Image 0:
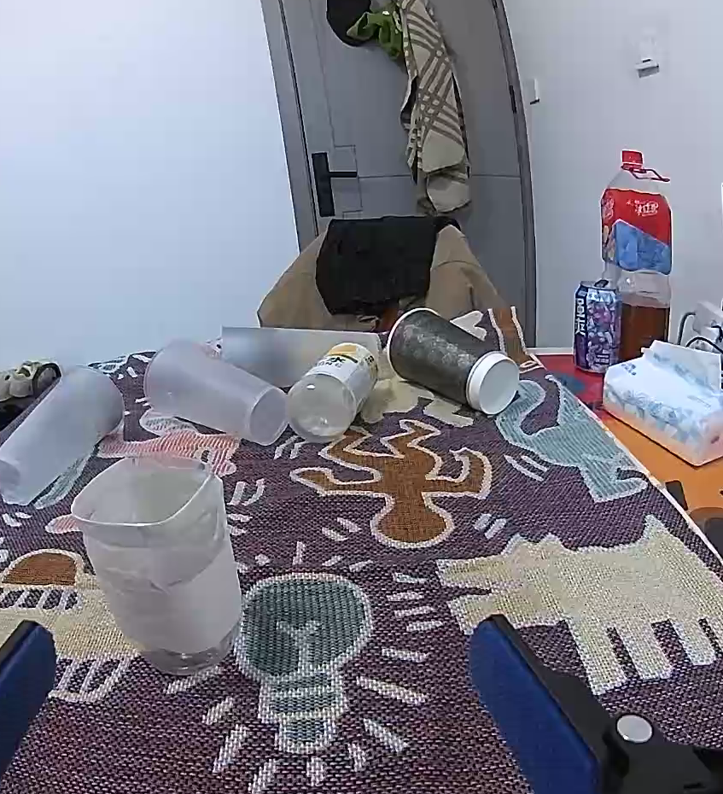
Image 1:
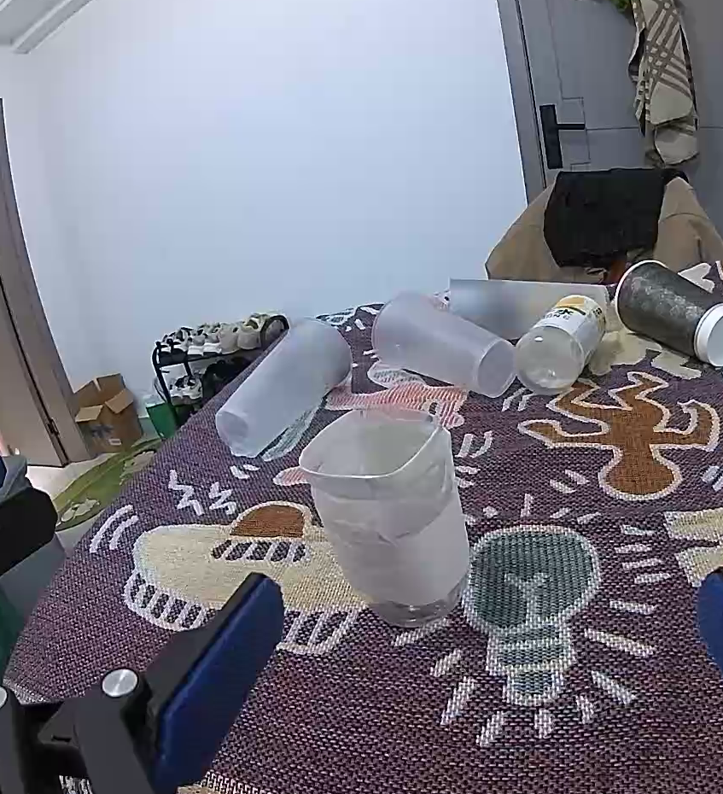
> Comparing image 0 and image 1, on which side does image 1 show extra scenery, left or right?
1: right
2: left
2
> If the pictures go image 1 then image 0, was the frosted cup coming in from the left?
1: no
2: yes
1
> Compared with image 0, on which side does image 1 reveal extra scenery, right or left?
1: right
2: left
2
